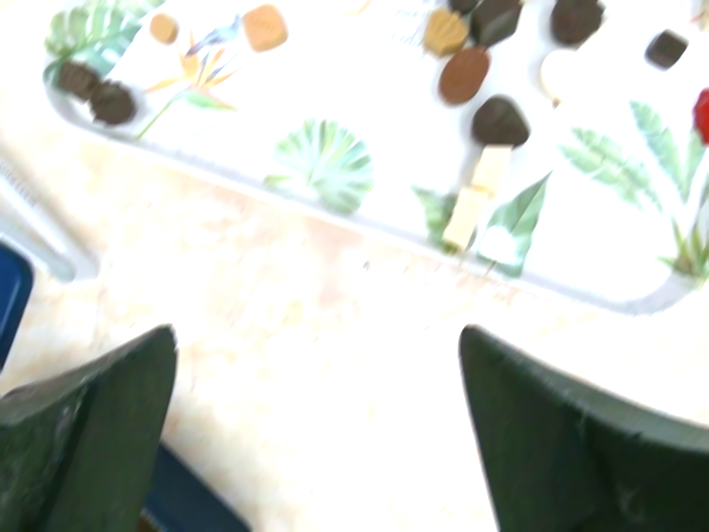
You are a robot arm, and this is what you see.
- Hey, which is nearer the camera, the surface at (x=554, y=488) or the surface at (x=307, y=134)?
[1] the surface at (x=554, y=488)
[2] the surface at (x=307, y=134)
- [1]
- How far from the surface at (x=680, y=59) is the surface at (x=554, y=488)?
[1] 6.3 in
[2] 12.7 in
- [2]
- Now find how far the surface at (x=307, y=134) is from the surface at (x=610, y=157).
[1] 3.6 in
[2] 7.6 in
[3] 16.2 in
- [2]
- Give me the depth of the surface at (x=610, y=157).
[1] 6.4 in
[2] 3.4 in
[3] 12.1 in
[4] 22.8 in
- [3]
